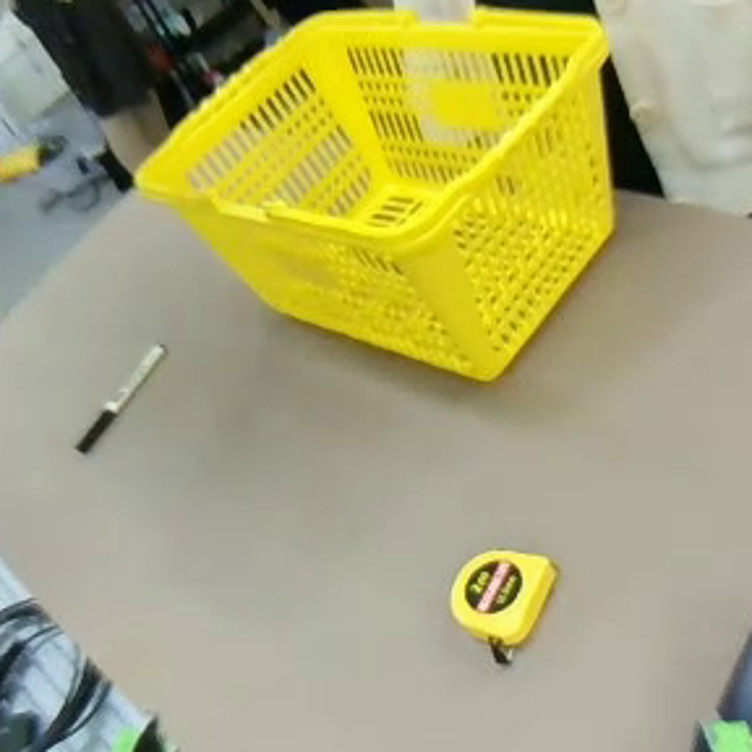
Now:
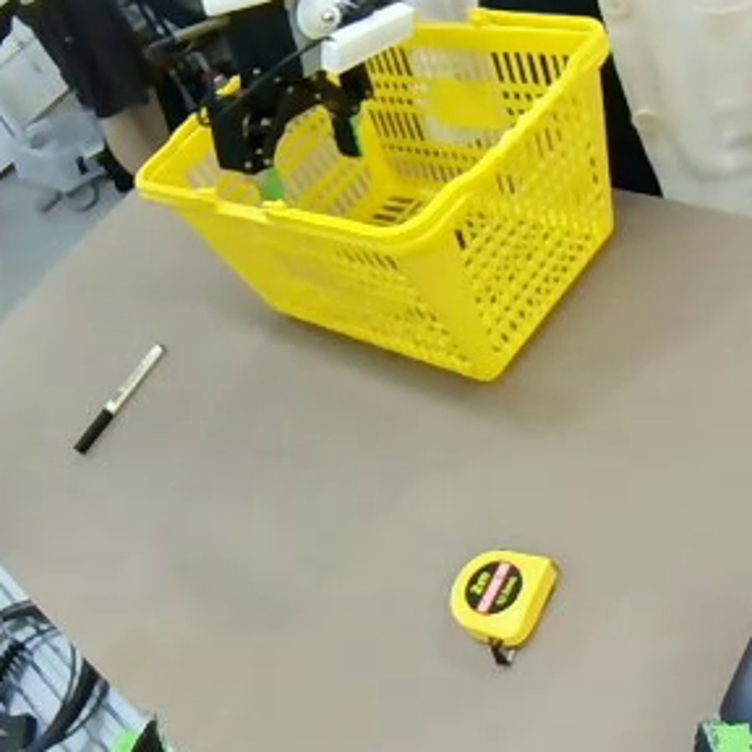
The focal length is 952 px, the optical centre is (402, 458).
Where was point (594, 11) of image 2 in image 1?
[590, 9]
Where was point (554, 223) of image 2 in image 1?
[554, 223]
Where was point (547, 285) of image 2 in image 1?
[546, 285]
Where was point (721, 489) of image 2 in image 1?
[721, 489]
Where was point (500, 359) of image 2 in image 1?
[500, 359]
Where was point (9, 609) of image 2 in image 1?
[11, 608]
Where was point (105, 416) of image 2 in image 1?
[107, 416]
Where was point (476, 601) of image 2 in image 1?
[476, 601]
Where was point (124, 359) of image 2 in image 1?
[124, 358]
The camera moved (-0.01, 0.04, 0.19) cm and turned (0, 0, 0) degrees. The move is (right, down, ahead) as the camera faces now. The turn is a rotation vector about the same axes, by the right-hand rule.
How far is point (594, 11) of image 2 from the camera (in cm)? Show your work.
Same point in image 1: (590, 9)
Lens distortion: too large to triangulate
Depth ≈ 69.2 cm
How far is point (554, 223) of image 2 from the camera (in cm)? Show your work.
Same point in image 1: (554, 223)
Lens distortion: small
Without the rotation = (554, 223) rotated by (0, 0, 0) degrees = (554, 223)
Disparity in x = 554 - 554 = 0 px, too small to triangulate
Depth ≈ 68.2 cm
